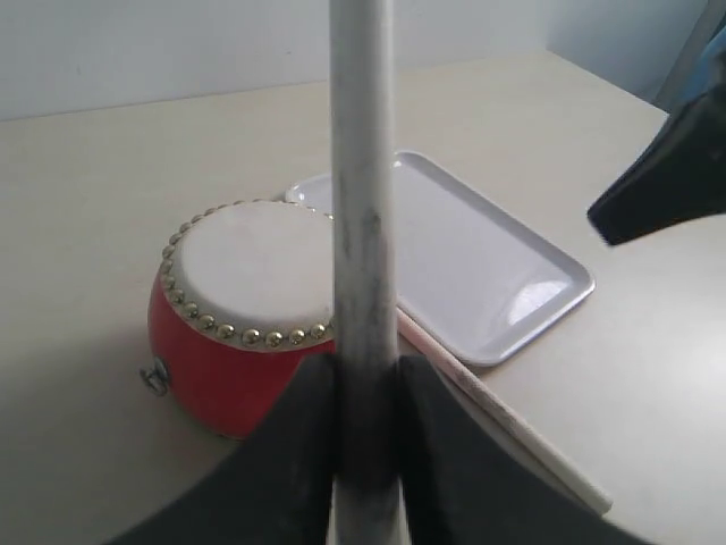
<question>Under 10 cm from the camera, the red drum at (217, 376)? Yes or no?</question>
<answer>No.</answer>
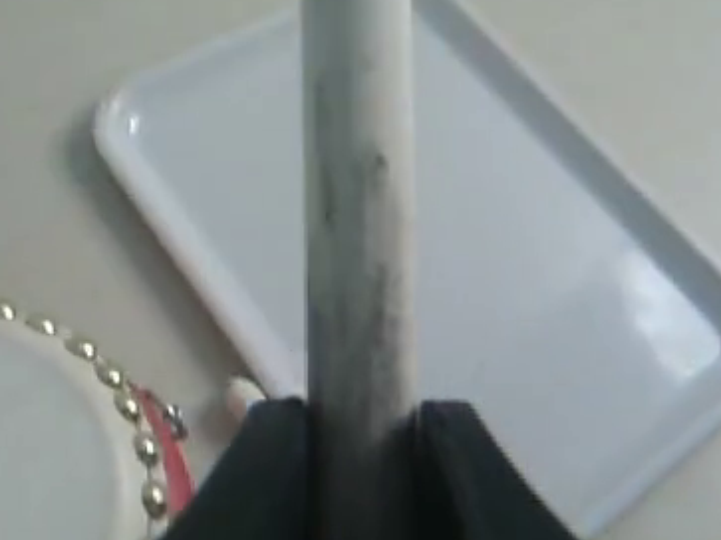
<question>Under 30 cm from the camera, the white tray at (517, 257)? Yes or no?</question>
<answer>No.</answer>
